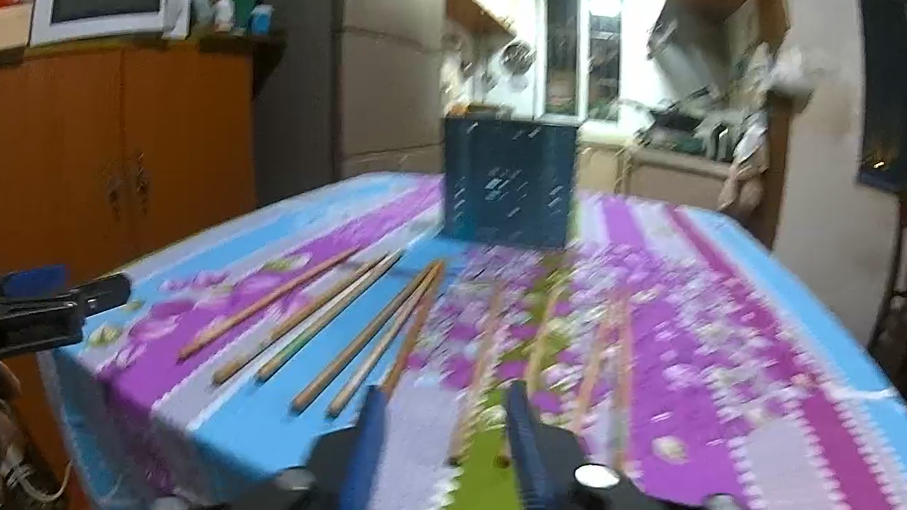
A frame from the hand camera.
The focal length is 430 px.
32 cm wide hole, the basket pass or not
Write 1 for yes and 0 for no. 1
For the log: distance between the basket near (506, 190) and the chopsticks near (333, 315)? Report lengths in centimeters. 22.6
